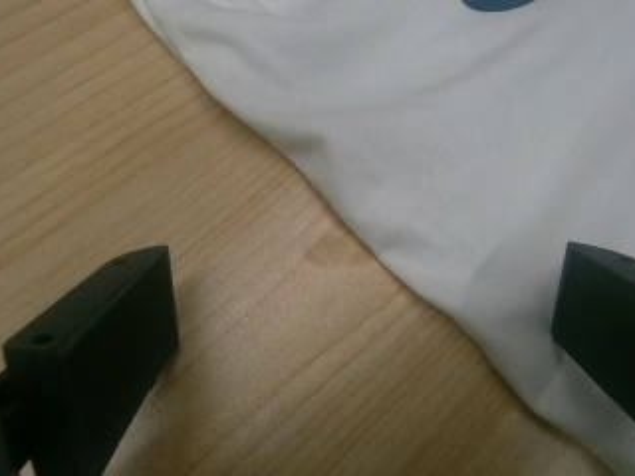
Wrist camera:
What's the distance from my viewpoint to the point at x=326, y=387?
About 9.8 cm
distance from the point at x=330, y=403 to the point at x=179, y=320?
About 4.0 cm
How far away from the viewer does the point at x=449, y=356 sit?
About 10.1 cm
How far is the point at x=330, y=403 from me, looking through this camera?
About 9.7 cm
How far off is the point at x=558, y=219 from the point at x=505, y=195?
About 1.5 cm
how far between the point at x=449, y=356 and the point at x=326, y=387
About 3.0 cm
